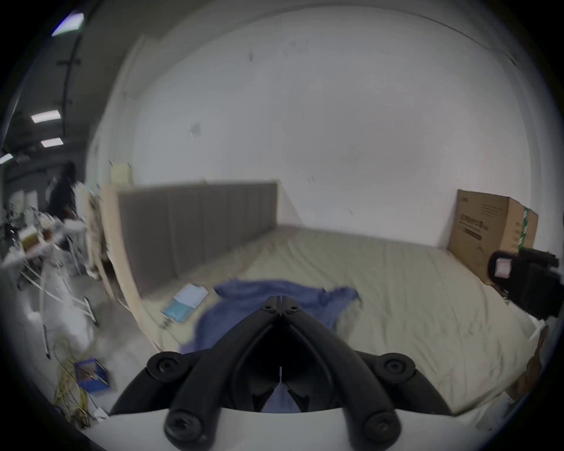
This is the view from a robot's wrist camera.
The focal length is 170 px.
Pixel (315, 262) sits 0.75 meters from the camera.
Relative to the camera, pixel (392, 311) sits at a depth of 0.42 meters.
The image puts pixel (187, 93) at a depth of 1.39 meters.
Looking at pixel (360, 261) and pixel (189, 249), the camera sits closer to pixel (189, 249).
